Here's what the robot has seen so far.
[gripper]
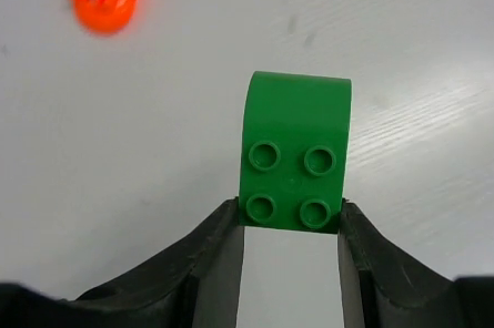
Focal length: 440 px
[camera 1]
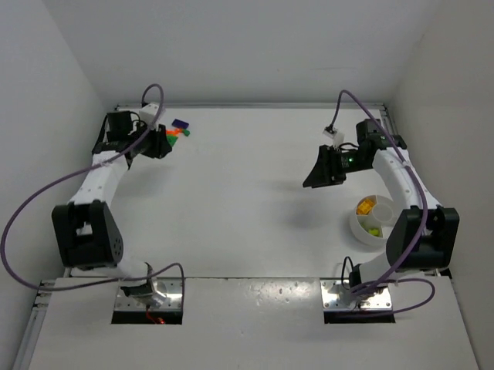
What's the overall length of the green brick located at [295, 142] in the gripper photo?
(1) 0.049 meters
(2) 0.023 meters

1

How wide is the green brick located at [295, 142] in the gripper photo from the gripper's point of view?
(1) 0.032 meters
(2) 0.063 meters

1

